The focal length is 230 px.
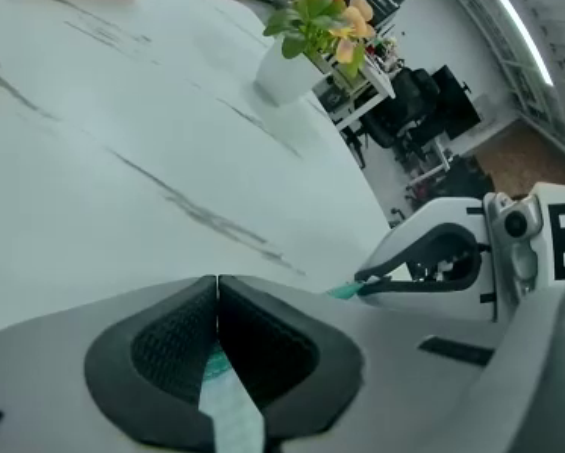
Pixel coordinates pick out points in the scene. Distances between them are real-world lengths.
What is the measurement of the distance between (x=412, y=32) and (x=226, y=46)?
4.638 metres

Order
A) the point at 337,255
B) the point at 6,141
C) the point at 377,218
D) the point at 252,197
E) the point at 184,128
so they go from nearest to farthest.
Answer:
the point at 6,141 < the point at 184,128 < the point at 252,197 < the point at 337,255 < the point at 377,218

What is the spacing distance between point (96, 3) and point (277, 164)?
9.92 inches

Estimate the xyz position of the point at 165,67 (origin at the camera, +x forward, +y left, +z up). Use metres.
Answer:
(0.148, 0.097, 0.137)

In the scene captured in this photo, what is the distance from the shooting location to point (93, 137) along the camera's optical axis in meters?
0.096

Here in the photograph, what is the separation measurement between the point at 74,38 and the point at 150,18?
10.2 centimetres

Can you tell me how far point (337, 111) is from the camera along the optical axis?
2374 mm

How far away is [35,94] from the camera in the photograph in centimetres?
6.8

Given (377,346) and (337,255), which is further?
(337,255)

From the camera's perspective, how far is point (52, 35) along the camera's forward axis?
0.072 metres

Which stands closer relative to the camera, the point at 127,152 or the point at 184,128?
the point at 127,152

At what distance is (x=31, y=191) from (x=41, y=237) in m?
0.025

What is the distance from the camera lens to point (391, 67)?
2.214 metres

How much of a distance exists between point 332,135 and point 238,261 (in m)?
0.260

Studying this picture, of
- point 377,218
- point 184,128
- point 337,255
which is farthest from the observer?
point 377,218

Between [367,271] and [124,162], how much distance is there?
175 mm

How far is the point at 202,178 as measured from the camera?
0.148 metres

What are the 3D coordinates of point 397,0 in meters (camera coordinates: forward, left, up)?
(2.645, -2.256, 3.463)

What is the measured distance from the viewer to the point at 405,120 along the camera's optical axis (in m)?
2.064

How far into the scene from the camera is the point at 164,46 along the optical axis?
0.152 metres

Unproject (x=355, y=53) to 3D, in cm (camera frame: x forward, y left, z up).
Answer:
(20.1, -8.8, 17.3)

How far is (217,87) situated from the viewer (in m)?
0.188
